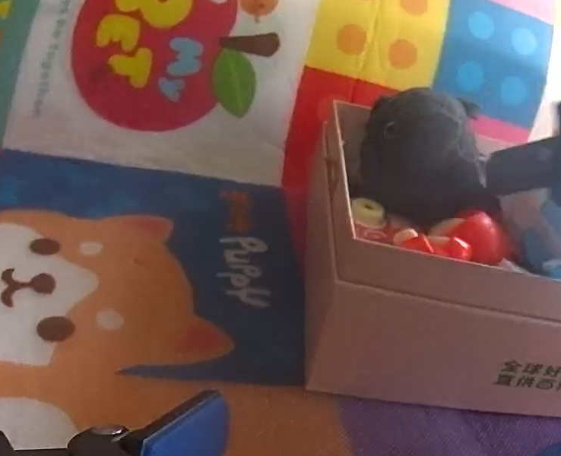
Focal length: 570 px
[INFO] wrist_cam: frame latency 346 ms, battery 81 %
If you measured from the camera, how much farther would the point at <397, 74> be than the black plush toy at <419, 156>? (Unit: cm)
11 centimeters

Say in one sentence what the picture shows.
The picture shows an open box of toys and other small items on a brightly patterned children's mat.

Could you estimate how far the colourful cartoon play mat at <103, 213> is from the camera? (Unit: cm)
31 centimeters

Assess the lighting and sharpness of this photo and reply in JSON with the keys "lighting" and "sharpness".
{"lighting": "dim and uneven, brighter towards the top right", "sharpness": "slightly soft"}

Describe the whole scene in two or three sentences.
An open pinkish cardboard box holding a dark plush toy and some shiny red items sits on a colourful cartoon mat. The mat shows an orange and white puppy on a blue panel, a big red apple and bright blocks with dots. Dark parts with blue and black surfaces, probably belonging to the gripper, poke in at the bottom left and right edge.

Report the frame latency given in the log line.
The frame latency is 346 ms.

Is the open cardboard box at <483, 343> or the point at <480, 236> the nearer one?
the open cardboard box

